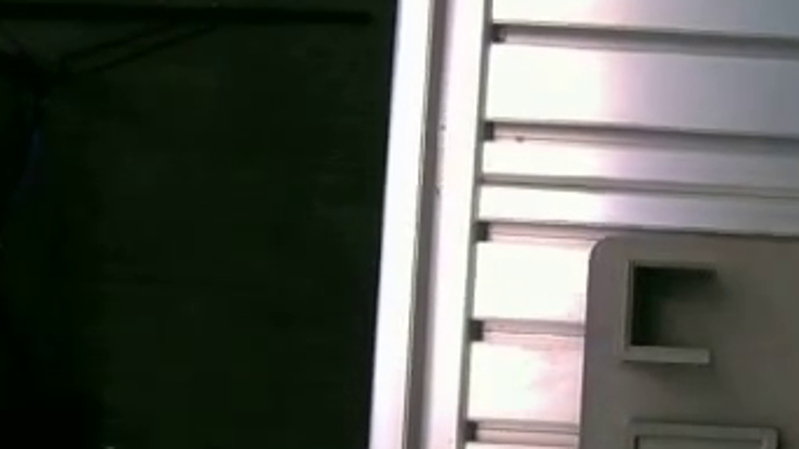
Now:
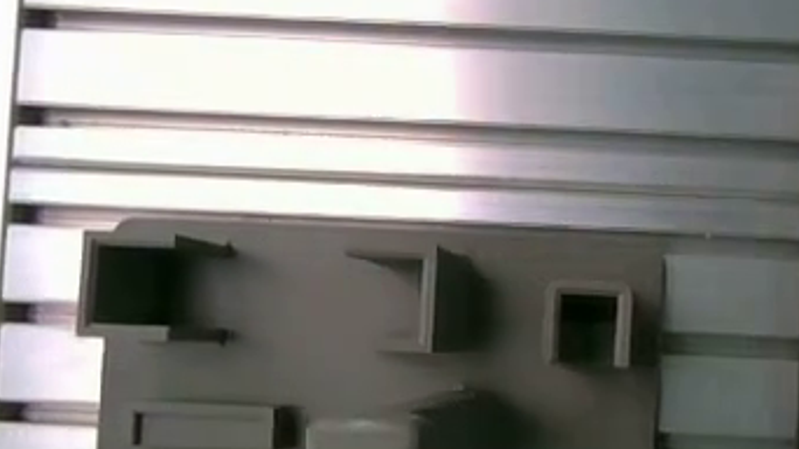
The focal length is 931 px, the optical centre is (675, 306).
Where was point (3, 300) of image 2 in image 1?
[472, 318]
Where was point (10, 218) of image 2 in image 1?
[477, 235]
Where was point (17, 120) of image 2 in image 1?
[485, 137]
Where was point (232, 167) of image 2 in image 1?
[704, 186]
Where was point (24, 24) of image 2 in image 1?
[491, 41]
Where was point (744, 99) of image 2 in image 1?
out of view
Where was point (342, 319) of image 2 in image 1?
out of view
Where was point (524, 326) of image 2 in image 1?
out of view
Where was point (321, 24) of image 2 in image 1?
[792, 44]
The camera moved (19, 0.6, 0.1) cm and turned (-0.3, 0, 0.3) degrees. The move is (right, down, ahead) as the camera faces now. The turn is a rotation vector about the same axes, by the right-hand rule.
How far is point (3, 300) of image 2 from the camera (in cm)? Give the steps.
In image 1: (472, 318)
Lens distortion: too large to triangulate
Depth by eye ~ 37.1 cm
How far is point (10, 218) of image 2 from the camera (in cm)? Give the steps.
In image 1: (477, 235)
Lens distortion: too large to triangulate
Depth by eye ~ 37.2 cm
